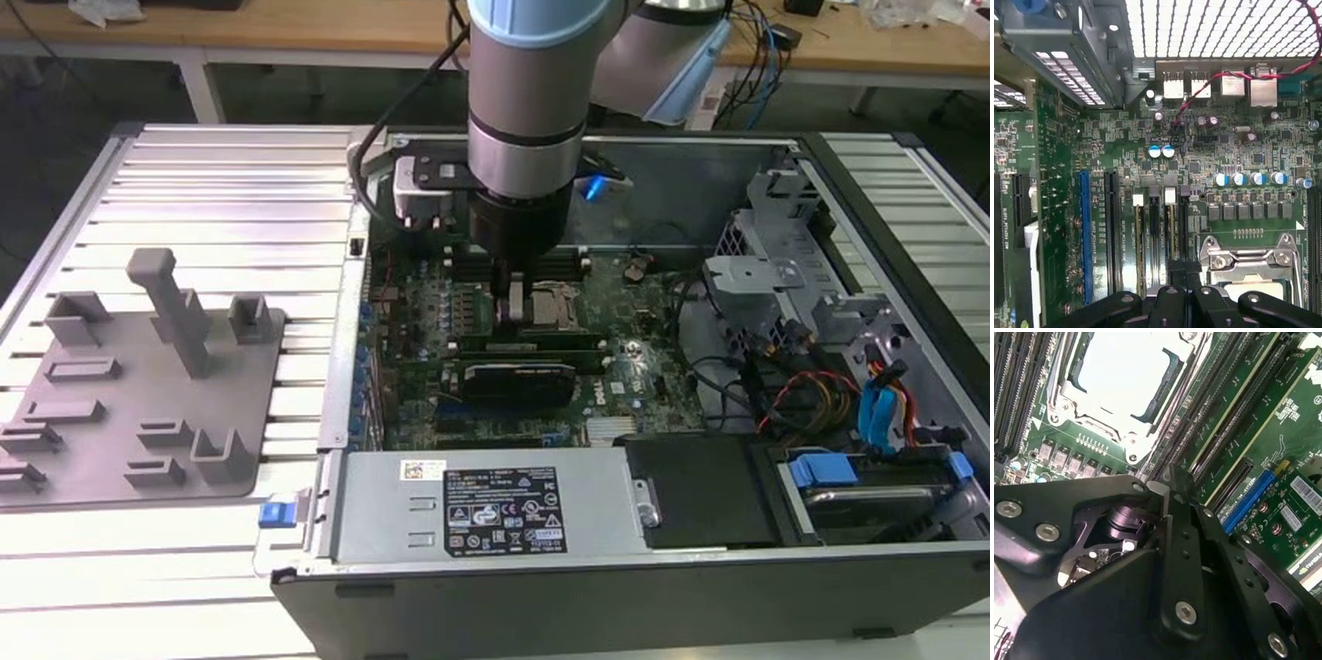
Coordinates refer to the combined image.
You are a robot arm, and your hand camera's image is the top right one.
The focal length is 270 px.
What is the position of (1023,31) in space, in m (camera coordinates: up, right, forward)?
(0.039, -0.039, 0.080)

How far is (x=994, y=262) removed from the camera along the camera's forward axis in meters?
0.183

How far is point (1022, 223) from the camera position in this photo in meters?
0.182

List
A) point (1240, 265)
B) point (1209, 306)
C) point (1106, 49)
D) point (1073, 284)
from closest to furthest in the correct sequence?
point (1209, 306), point (1106, 49), point (1073, 284), point (1240, 265)

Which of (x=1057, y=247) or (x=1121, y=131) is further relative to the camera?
(x=1121, y=131)

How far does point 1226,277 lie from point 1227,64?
14.1cm

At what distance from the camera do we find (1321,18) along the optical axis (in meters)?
0.112

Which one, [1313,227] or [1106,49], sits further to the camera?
[1313,227]

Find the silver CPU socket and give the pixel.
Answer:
[1249, 262]

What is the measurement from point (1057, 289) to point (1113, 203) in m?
0.065

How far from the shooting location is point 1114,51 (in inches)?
5.63

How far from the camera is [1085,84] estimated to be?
0.134 m

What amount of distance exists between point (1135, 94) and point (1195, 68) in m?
0.045

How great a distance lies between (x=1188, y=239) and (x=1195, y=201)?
0.027 meters

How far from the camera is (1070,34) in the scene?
0.083 meters

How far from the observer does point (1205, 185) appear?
191 mm

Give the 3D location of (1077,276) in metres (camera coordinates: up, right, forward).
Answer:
(-0.069, -0.049, 0.165)

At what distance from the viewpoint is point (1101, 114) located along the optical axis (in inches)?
7.49
